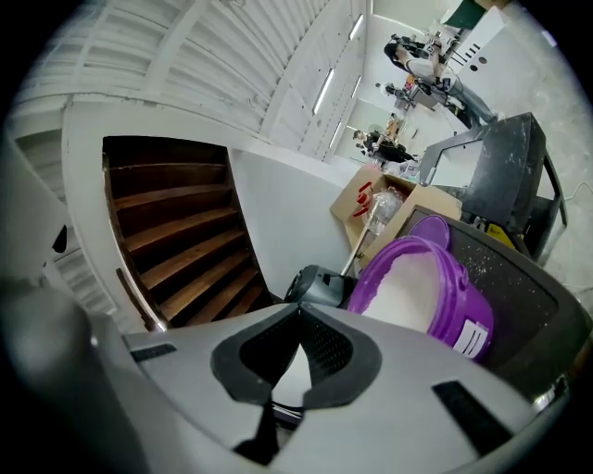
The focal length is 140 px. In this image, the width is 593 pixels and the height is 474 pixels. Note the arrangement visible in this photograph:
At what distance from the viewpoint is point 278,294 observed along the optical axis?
6.483ft

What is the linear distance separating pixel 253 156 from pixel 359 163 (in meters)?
5.45

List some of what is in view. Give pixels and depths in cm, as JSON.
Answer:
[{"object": "wooden staircase", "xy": [176, 231], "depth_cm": 89.5}]

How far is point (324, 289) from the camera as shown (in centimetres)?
114.9

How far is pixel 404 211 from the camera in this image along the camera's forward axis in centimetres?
58.5

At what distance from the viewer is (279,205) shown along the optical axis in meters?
1.53

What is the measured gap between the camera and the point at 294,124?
2.58 m

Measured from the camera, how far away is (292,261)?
172.6cm

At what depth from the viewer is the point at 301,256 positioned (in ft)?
5.50

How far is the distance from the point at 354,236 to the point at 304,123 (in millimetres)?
3362

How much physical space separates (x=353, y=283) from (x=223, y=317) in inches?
56.83

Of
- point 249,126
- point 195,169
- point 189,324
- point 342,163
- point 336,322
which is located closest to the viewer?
point 336,322

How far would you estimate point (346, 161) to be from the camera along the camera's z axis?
554.1cm

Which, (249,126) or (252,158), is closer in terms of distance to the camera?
(252,158)

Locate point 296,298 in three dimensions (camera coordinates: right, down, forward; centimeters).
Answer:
(-2.7, 54.4, 113.9)

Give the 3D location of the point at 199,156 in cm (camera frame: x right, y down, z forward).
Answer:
(-105.1, -82.0, 117.2)

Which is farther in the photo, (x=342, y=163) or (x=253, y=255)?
(x=342, y=163)

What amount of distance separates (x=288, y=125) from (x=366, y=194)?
2735 mm
